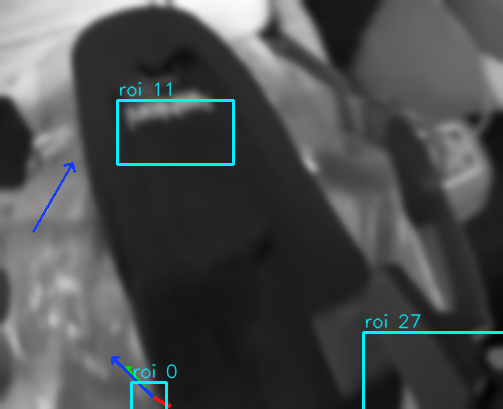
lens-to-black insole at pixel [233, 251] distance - 0.147 m
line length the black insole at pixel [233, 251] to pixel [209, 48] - 0.089 m
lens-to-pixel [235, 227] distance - 0.150 m
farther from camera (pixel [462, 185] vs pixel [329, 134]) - pixel [462, 185]
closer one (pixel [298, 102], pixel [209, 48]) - pixel [209, 48]
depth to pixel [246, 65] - 0.197 m
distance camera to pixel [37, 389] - 0.152 m
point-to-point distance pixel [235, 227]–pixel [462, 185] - 0.651 m
